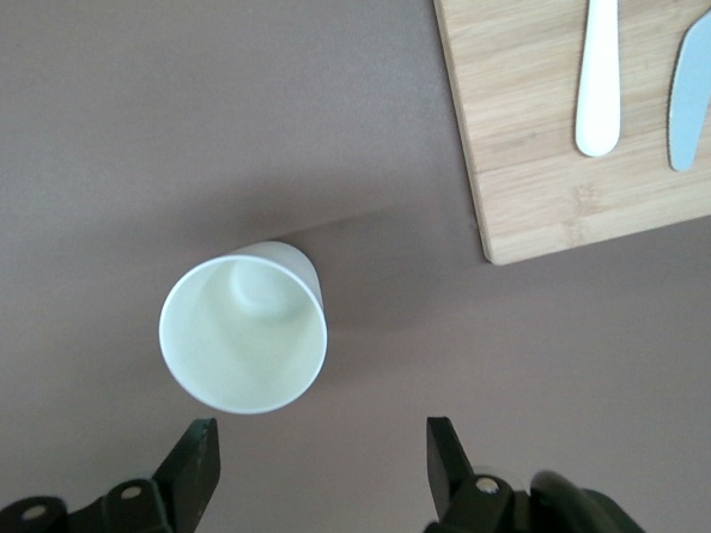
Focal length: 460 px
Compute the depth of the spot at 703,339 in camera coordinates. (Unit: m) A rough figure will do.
0.30 meters
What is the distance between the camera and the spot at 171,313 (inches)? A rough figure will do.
8 inches
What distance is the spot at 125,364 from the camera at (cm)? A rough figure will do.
30 centimeters
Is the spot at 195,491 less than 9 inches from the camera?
Yep
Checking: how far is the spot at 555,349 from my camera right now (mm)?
297 millimeters
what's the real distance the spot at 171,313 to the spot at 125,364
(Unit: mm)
116 millimeters
